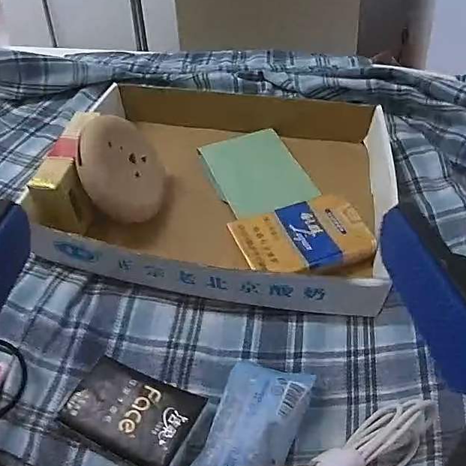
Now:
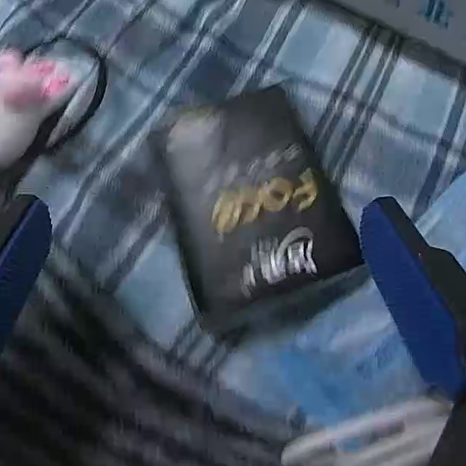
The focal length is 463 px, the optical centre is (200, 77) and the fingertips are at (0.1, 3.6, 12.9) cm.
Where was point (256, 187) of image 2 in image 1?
[134, 404]
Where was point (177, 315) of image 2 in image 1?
out of view
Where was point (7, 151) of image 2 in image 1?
out of view
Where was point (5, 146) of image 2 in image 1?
out of view
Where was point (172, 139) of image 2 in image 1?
[78, 402]
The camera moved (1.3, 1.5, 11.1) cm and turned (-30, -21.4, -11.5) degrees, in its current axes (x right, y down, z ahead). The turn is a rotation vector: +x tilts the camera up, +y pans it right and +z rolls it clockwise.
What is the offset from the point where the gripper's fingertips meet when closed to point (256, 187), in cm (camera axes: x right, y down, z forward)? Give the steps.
Match in image 1: (134, 404)
Lens distortion: too large to triangulate
Depth ≈ 12.4 cm
Right of the camera = (x − centre x) × depth ÷ focal length = (256 − 200) × 12.4 ÷ 463 = 1.5 cm
Down from the camera = (y − centre y) × depth ÷ focal length = (187 − 77) × 12.4 ÷ 463 = 2.9 cm
From the fingertips = (right, down, depth) − fingertips = (1.5, 2.9, 12.4) − (0.1, 3.6, 12.9) = (1.4, -0.7, -0.5) cm
Between the fingers? yes
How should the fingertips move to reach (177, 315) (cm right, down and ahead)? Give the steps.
Match in image 1: out of view, so can't triangulate
Depth ≈ 12.6 cm
Right of the camera ≈ -0.7 cm
Down from the camera ≈ 7.2 cm
From the fingertips = (right, down, depth) − fingertips = (-0.7, 7.2, 12.6) − (0.1, 3.6, 12.9) = (-0.8, 3.6, -0.3) cm
Between the fingers? no
